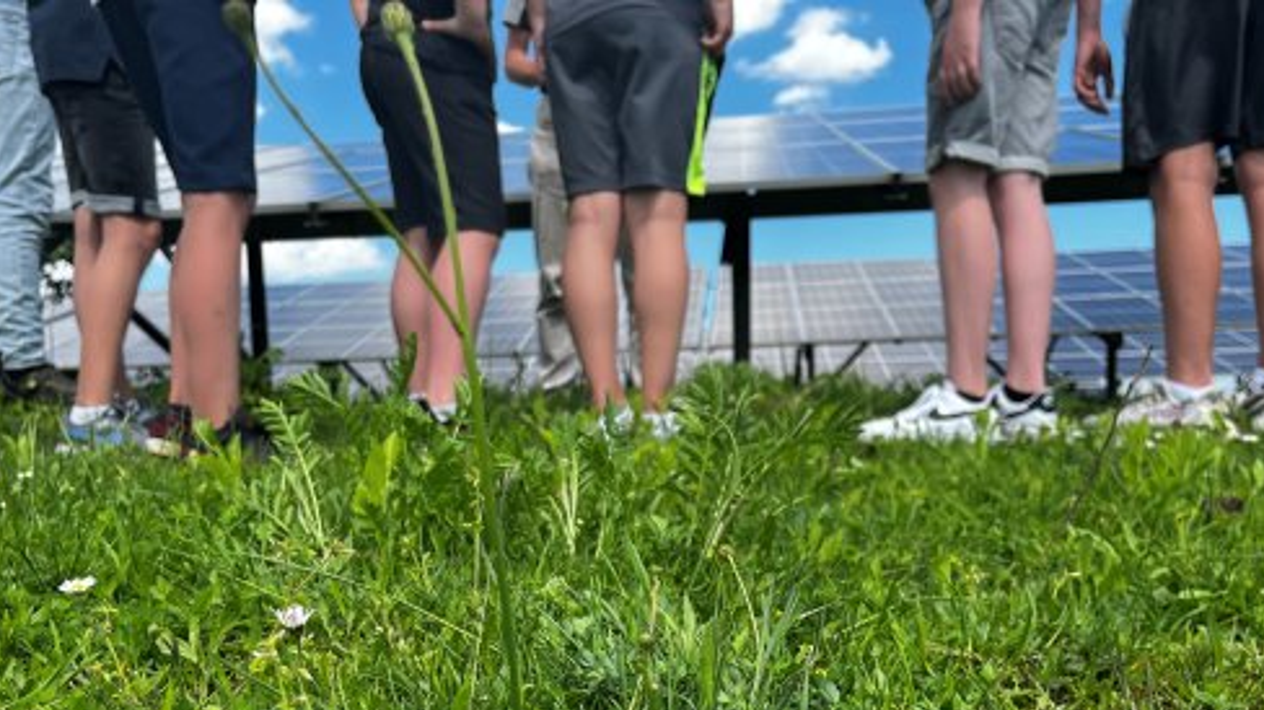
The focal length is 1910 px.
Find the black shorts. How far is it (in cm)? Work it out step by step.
Pixel: (454, 128)
Opposite edges: (379, 27), (467, 231)
Apparent size = sqrt((467 - 379)**2 + (231 - 27)**2) = 222 px
Real size ~ 43.8 cm
Distance from the camera = focal length * real size / apparent size = 1910 * 43.8 / 222 = 376.8 cm
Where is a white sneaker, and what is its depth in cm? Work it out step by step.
Pixel: (931, 418)
Opposite edges: (858, 431), (990, 408)
Apparent size = sqrt((990 - 858)**2 + (431 - 408)**2) = 134 px
Real size ~ 27.7 cm
Distance from the camera = focal length * real size / apparent size = 1910 * 27.7 / 134 = 394.8 cm
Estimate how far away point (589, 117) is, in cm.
364.5
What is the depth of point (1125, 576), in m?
2.572
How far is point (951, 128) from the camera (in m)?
3.868
